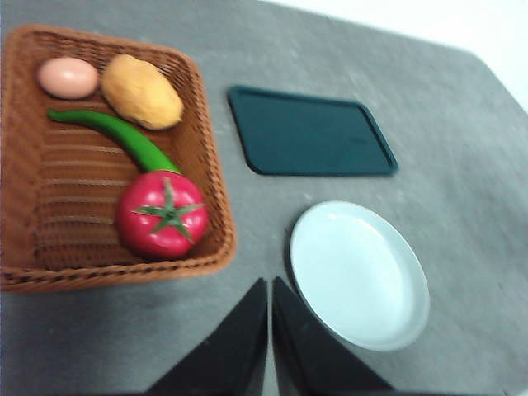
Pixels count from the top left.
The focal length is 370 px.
Copying the photo's arrangement of the tomato at <161, 217> and the pale pink fruit at <68, 77> onto a shelf, which side would the tomato at <161, 217> occupy, left or right?
right

Moving the tomato at <161, 217> away from the photo's centre by pushing: which side is the pusher on, left or right?
right

Would a small leftward step of the gripper, as seen by the wrist camera, shrink its side-to-side gap to the green pepper at <120, 138>?
yes

